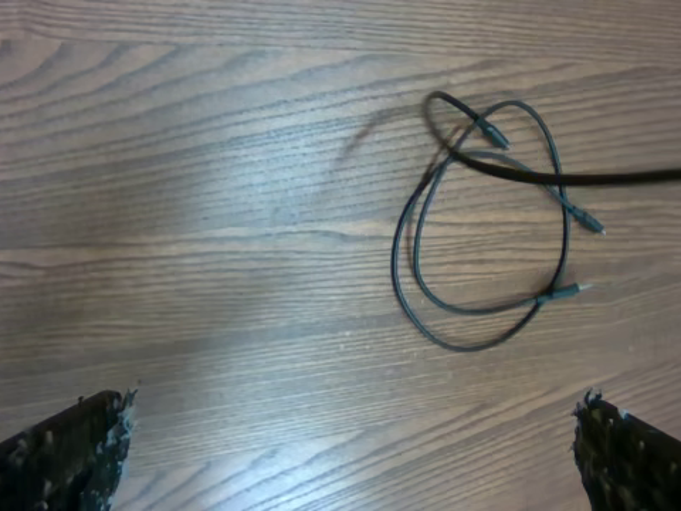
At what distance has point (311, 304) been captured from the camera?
338mm

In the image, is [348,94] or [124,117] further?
[348,94]

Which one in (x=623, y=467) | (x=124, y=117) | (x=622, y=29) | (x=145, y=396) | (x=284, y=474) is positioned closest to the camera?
(x=623, y=467)

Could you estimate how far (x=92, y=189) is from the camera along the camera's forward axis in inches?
11.49

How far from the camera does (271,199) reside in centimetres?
32.2

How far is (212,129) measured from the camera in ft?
1.008

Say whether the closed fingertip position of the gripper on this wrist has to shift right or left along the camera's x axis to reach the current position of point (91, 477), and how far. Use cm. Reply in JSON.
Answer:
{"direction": "left", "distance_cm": 4.8}

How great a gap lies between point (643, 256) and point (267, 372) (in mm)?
358

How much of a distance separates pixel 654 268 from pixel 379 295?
11.03 inches

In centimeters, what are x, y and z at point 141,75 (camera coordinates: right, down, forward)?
(-12.5, -11.3, 29.3)

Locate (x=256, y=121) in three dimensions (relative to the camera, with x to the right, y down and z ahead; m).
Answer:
(-0.057, -0.091, 0.314)

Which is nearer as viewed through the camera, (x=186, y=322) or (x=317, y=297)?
(x=186, y=322)

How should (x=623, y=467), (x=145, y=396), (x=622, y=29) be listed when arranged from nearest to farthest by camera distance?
1. (x=623, y=467)
2. (x=145, y=396)
3. (x=622, y=29)

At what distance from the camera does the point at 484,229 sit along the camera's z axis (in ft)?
1.215

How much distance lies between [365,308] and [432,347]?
6.7 centimetres

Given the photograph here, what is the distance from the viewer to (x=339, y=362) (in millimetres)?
349

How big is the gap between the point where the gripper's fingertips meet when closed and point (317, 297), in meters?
0.244

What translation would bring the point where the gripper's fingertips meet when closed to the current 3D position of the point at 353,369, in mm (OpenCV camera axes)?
(8, 53, 257)

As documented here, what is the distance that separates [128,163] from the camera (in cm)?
29.6

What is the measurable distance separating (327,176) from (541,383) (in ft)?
0.866

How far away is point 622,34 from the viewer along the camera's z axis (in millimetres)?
388

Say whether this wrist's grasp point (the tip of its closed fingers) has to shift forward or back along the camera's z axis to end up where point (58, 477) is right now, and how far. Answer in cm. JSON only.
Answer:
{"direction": "back", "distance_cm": 1.9}

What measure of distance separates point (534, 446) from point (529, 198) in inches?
8.78

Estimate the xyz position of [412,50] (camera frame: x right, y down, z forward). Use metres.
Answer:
(0.053, -0.152, 0.338)

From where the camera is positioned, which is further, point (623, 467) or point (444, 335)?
point (444, 335)

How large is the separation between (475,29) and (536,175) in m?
0.126

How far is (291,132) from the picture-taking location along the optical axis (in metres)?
0.321
